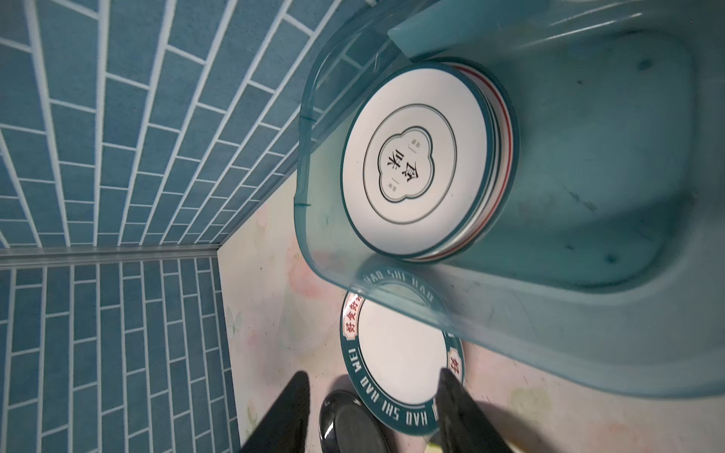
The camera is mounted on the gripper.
Input: how much farther is the surface at x=183, y=219 compared to the surface at x=582, y=168
a) 16.0 inches b) 8.5 inches
Output: a) 16.0 inches
Input: Who's closer to the camera, the surface at x=585, y=234 or the surface at x=456, y=312?
a) the surface at x=456, y=312 b) the surface at x=585, y=234
Output: b) the surface at x=585, y=234
Input: Guess how far the surface at x=345, y=426 is from the lens.
a) 14.9 inches b) 28.9 inches
Output: a) 14.9 inches
Input: Guess how far the surface at x=191, y=43 is from the lens.
a) 10.4 inches b) 6.2 inches c) 3.7 inches
Output: a) 10.4 inches
